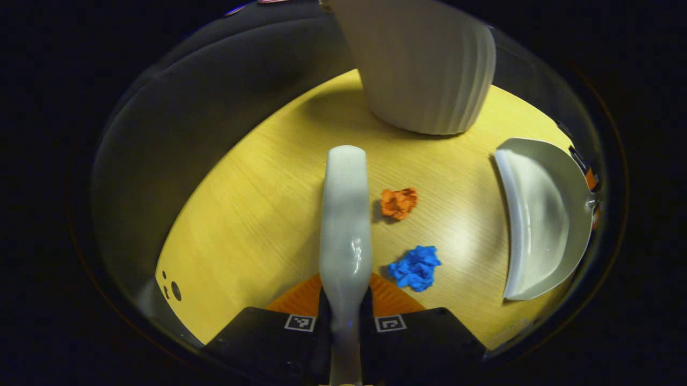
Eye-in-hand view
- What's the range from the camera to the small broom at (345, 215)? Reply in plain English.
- The camera is separated from the small broom at (345, 215) by 4.6 inches.
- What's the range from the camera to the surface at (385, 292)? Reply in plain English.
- The camera is separated from the surface at (385, 292) by 3.9 inches.
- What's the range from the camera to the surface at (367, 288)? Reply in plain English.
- The camera is separated from the surface at (367, 288) by 4.1 inches.
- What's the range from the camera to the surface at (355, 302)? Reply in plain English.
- The camera is separated from the surface at (355, 302) by 3.6 inches.
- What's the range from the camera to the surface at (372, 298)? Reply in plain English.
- The camera is separated from the surface at (372, 298) by 3.7 inches.
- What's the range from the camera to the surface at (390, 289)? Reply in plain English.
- The camera is separated from the surface at (390, 289) by 4.1 inches.
